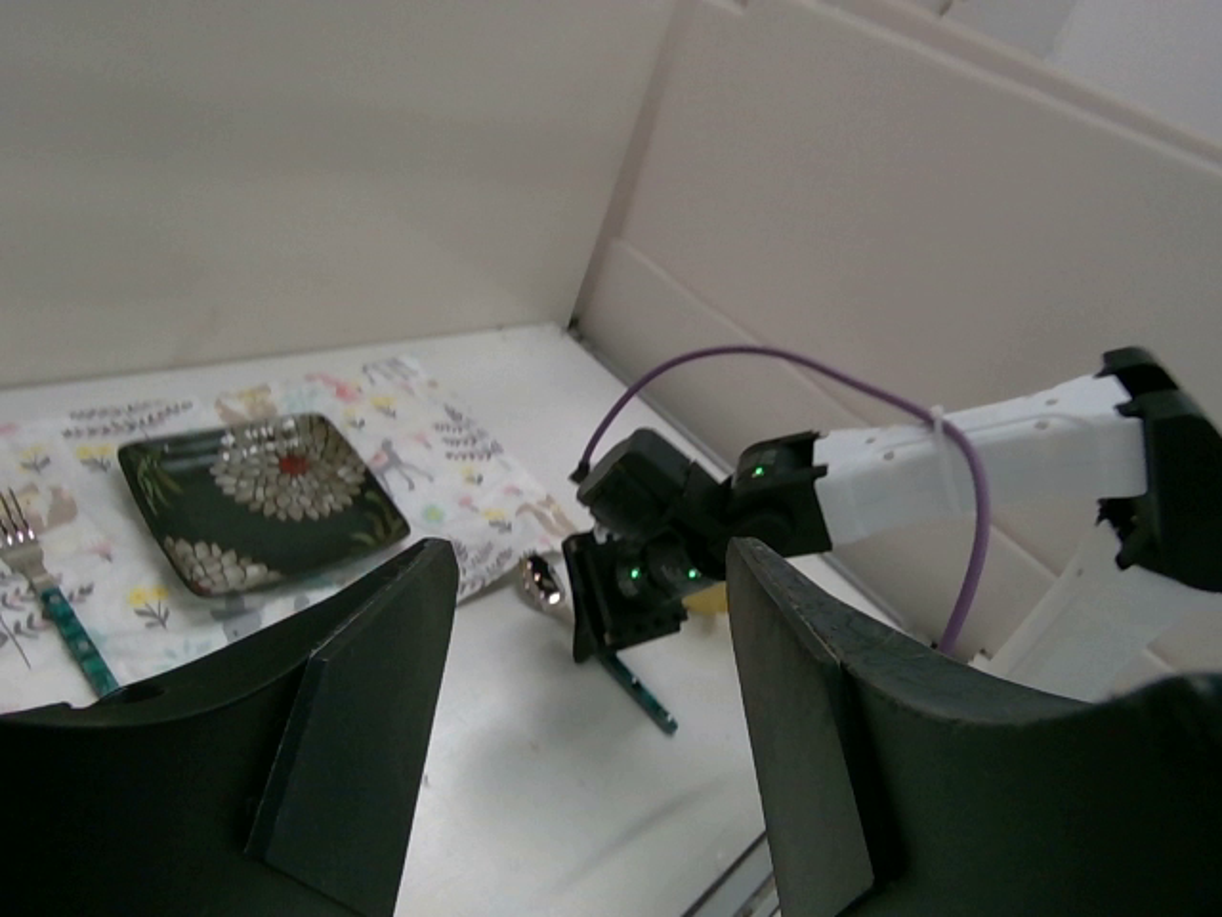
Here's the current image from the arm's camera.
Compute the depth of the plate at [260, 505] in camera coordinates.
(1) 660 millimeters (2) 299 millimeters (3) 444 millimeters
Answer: 1
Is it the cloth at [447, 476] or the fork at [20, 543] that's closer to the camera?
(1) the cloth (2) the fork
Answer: 2
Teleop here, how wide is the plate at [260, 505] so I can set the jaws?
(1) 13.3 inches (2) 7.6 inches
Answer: 2
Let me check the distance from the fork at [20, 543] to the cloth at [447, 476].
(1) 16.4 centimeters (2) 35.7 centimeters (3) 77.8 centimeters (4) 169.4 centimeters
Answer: 2
